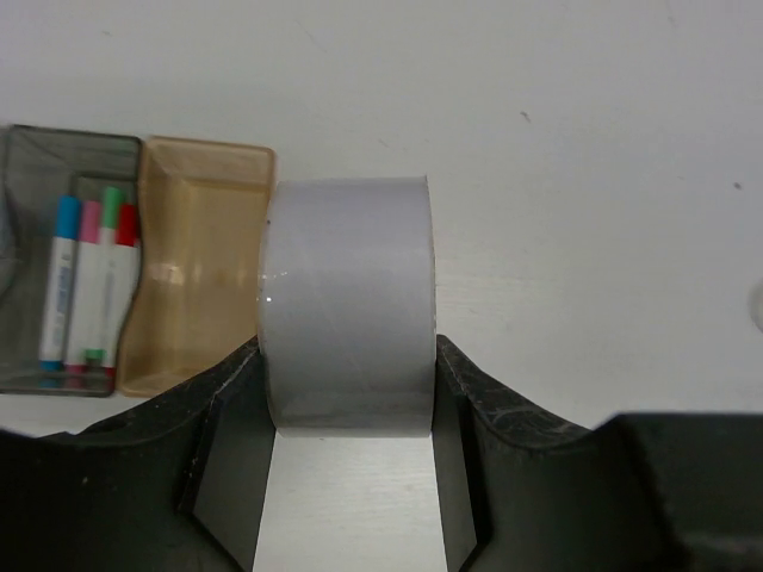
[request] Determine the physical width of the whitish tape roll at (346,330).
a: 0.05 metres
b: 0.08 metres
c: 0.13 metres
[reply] a
